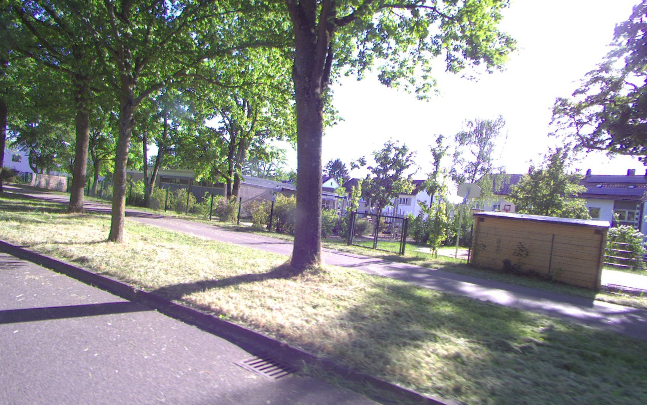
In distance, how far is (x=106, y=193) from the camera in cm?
3119

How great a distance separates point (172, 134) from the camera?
98.8 ft

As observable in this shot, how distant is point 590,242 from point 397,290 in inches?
324

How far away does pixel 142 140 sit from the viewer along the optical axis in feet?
92.1

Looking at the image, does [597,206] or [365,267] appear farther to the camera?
[597,206]

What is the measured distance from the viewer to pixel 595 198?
3932 centimetres

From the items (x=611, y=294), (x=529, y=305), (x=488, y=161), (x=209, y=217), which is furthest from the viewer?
(x=488, y=161)

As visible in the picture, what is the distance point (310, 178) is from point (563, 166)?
30.7 m

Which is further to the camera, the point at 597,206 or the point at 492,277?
the point at 597,206

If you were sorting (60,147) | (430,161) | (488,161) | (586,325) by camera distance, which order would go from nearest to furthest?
(586,325) → (488,161) → (430,161) → (60,147)

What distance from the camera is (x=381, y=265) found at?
35.7ft

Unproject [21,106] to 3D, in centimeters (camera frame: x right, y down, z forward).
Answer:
(-1757, -534, 2236)

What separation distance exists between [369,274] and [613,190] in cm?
4379

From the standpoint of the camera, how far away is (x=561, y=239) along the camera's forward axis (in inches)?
462

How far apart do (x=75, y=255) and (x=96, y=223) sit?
6503 millimetres

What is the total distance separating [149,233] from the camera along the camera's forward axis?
12452 millimetres

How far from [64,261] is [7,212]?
9.01 meters

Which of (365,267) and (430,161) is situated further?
(430,161)

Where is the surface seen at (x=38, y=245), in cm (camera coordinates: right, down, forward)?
(-593, 88, 788)

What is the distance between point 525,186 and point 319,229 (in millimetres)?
30179

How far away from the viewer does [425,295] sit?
688cm

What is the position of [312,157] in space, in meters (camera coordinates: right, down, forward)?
(-0.20, -0.85, 7.29)

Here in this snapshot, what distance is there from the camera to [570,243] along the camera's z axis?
11566 millimetres
